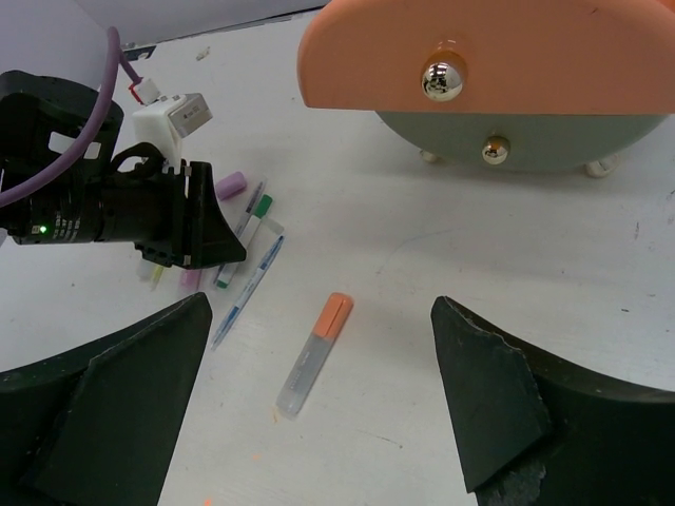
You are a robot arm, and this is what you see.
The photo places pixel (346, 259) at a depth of 42.5 centimetres.
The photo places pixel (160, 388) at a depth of 10.8 centimetres.
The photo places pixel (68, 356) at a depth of 8.9 centimetres.
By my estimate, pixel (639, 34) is 16.0 centimetres from the camera.
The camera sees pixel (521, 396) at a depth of 7.9 centimetres.
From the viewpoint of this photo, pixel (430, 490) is 31.0 centimetres away.
